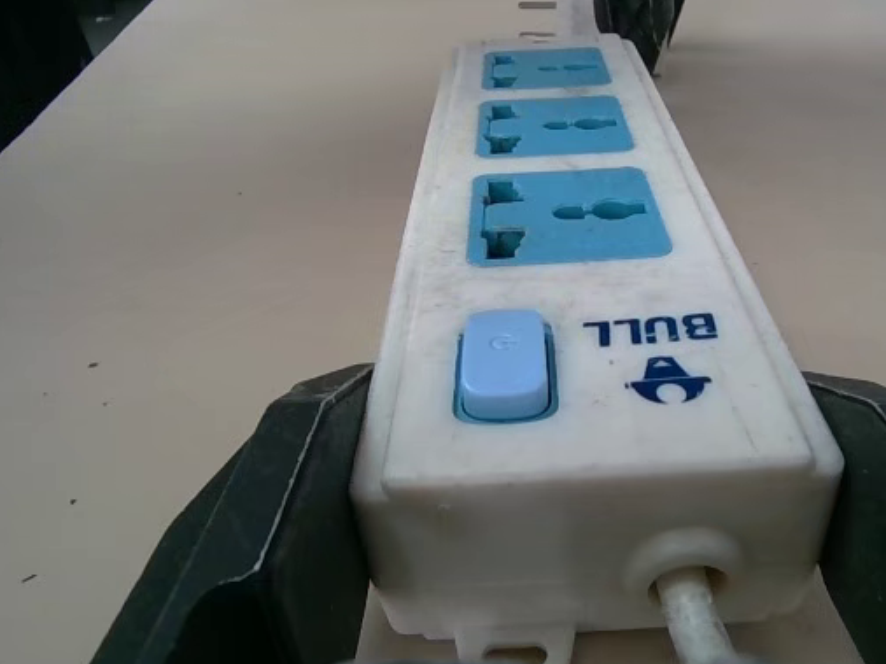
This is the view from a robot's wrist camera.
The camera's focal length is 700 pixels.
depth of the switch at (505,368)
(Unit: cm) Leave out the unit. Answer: 8.3
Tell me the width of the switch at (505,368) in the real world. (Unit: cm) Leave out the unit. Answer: 1.0
